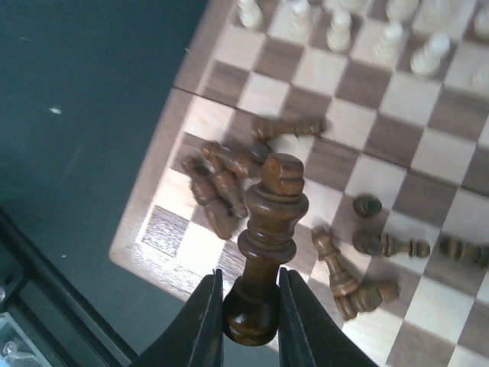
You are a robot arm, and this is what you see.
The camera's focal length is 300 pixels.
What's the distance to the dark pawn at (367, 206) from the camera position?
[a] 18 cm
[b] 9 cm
a
